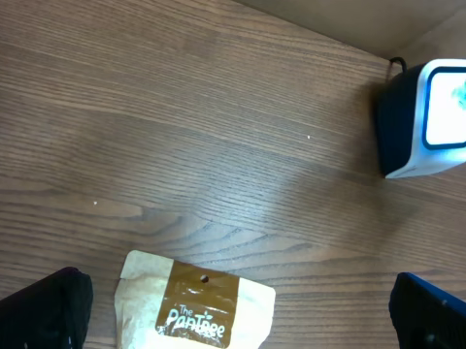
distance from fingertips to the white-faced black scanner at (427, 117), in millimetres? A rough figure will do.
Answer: 316 mm
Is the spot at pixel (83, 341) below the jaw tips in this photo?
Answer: yes
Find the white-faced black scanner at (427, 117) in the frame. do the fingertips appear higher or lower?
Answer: lower
